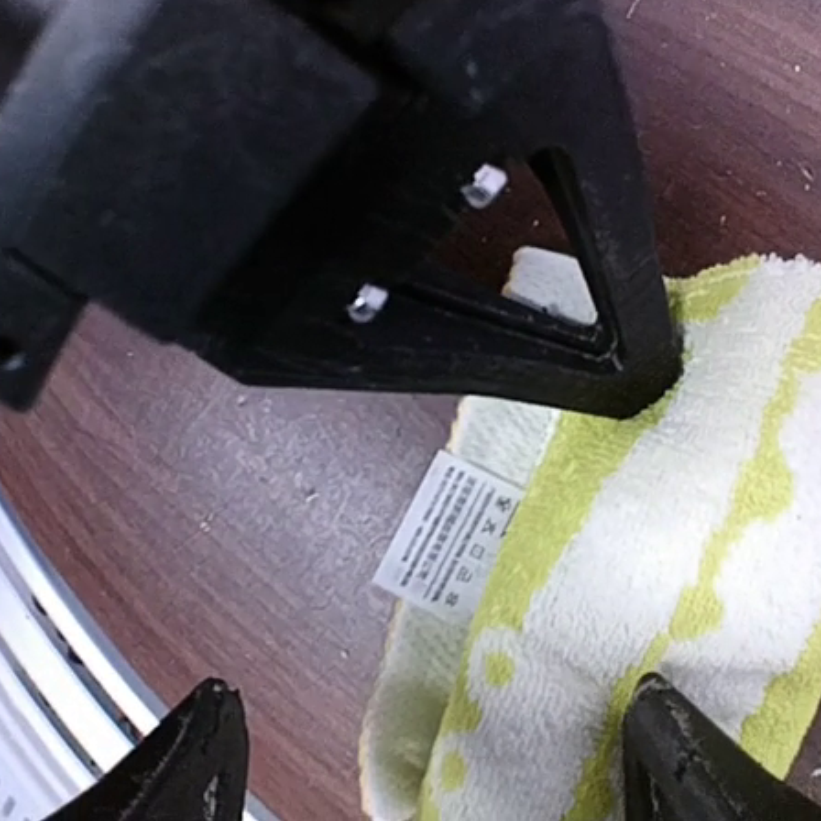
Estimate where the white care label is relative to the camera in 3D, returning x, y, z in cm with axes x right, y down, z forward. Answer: 0.3, 3.5, 11.8
